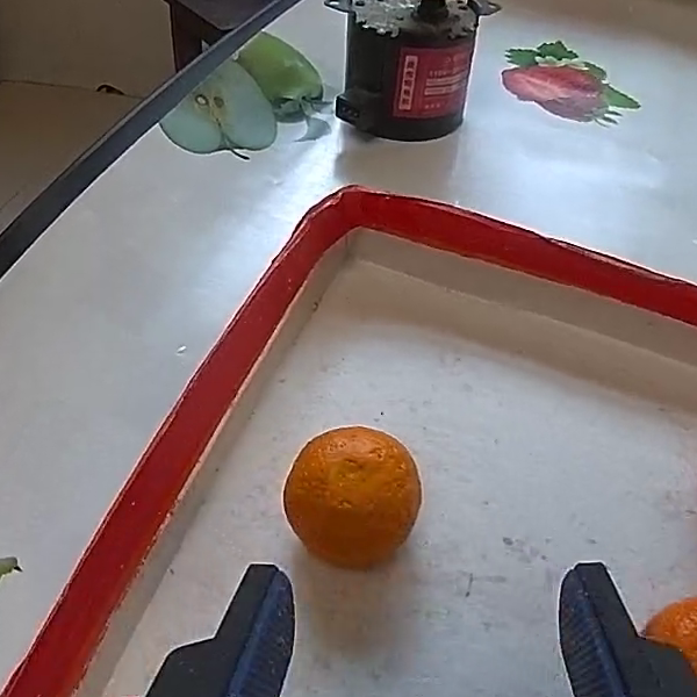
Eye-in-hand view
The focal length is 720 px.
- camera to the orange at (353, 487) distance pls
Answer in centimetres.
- 17.0 cm
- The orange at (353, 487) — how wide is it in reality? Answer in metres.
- 0.033 m
